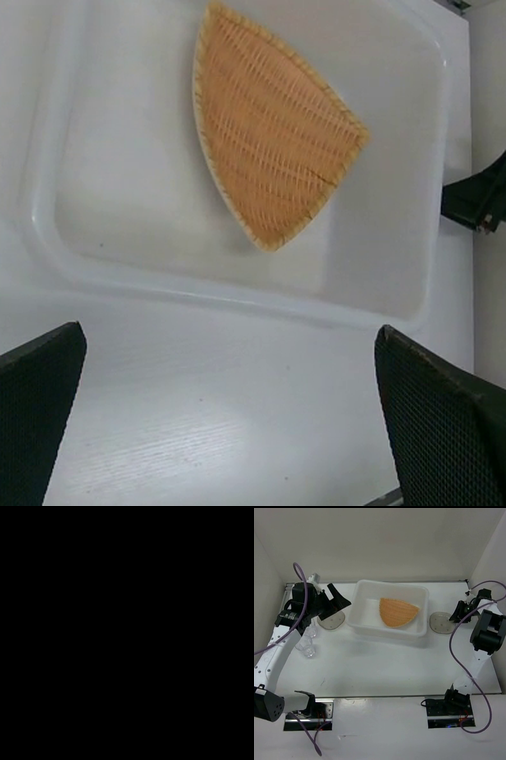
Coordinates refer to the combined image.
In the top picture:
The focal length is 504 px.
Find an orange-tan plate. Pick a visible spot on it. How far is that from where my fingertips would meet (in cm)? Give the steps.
Where the fingertips would meet: pixel (226, 332), depth: about 14.9 cm
Orange-tan plate: pixel (272, 123), depth: about 50.7 cm
Forward = object depth - fingertip depth = 50.7 - 14.9 = 35.8 cm
Right of the fingertips: about 3.2 cm
Down from the fingertips: about -17.1 cm
Distance = sqrt(forward^2 + right^2 + down^2) = sqrt(35.8^2 + 3.2^2 + (-17.1)^2) = 39.8 cm
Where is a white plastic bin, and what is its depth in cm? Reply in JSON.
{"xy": [223, 287], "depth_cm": 33.8}
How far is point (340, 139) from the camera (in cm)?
54.4
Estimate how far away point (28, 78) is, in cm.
37.5
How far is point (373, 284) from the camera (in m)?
0.530
